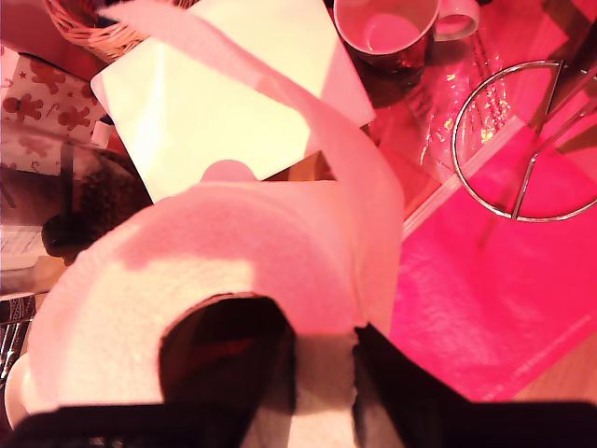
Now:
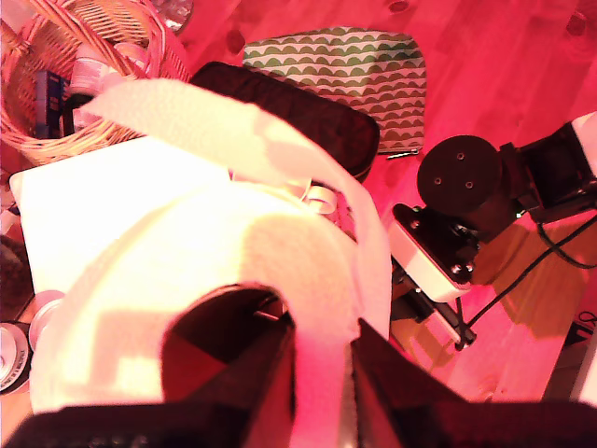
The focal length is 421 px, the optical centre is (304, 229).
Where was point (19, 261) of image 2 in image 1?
[129, 175]
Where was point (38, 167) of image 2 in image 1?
[114, 63]
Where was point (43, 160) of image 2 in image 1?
[114, 52]
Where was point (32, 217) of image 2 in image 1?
[125, 122]
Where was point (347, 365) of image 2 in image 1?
moved
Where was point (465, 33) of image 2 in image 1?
out of view
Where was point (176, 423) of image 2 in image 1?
on the gripper
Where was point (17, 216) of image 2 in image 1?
[111, 125]
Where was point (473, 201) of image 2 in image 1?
moved
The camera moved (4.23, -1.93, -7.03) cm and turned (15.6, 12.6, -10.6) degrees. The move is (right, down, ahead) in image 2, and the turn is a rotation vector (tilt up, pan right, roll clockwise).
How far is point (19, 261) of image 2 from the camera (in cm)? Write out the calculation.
Match in image 1: (129, 175)
Lens distortion: small
Corrected for the turn = (129, 175) rotated by (-15.6, -12.6, 10.6) degrees = (14, 246)
Shift in y = 246 - 261 = -15 px
Pixels from centre = 246 - 229 = 17 px
Depth = (focal length * move down - pixels from centre * move ahead) / shift = (421 * (-1.93) - 17 * (-7.03)) / (-15) = (-812.53 - (-119.51)) / (-15) = -693.02 / (-15) = 46.2 cm
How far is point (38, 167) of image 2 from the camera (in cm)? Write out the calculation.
Match in image 1: (114, 63)
Lens distortion: small
Corrected for the turn = (114, 63) rotated by (-15.6, -12.6, 10.6) degrees = (37, 132)
Shift in y = 132 - 167 = -35 px
Pixels from centre = 132 - 229 = -97 px
Depth = (focal length * move down - pixels from centre * move ahead) / shift = (421 * (-1.93) - (-97) * (-7.03)) / (-35) = (-812.53 - 681.91) / (-35) = -1494.44 / (-35) = 42.7 cm
